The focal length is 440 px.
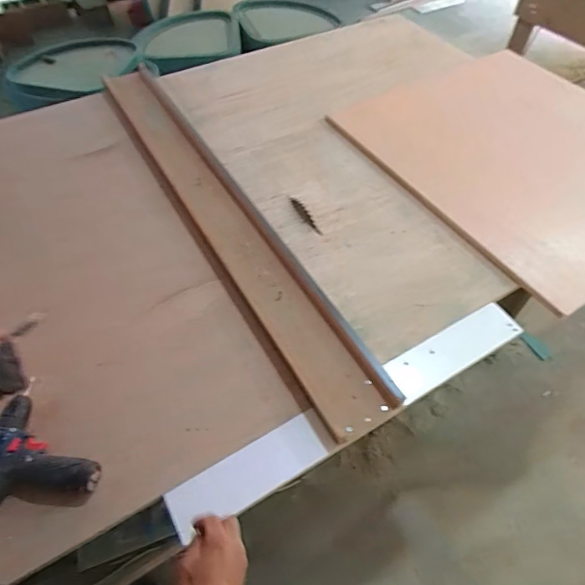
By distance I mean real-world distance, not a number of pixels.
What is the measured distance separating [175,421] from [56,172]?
2.666ft

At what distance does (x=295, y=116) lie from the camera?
1.31 metres

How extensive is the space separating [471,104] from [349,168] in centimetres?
49.9

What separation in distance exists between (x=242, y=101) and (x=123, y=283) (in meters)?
0.75

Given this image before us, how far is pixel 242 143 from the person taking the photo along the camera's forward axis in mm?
1251

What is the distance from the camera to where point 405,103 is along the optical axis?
137.2cm

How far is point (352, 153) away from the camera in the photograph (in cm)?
120.8

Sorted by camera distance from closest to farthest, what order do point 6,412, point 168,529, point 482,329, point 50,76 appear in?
point 6,412
point 482,329
point 168,529
point 50,76

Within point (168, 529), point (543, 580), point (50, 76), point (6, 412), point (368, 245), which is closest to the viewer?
point (6, 412)

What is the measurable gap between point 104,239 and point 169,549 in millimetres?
841

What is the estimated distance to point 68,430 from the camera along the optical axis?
0.75 metres

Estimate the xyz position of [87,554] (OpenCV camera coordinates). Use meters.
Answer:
(-0.504, 0.643, 1.084)

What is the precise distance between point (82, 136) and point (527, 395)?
1.74 m

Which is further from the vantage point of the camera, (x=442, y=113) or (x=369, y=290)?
(x=442, y=113)

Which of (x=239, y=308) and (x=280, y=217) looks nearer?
(x=239, y=308)

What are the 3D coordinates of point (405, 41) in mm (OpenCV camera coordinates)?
(385, -851, 1498)

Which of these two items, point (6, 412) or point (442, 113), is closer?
point (6, 412)

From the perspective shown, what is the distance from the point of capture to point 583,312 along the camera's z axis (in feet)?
6.29

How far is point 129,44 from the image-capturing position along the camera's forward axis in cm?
232.9

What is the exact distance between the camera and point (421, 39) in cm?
148.5

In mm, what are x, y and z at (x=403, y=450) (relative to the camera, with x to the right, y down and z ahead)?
(383, 548, 1528)

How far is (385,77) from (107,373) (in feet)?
4.03

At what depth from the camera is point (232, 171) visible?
46.09 inches
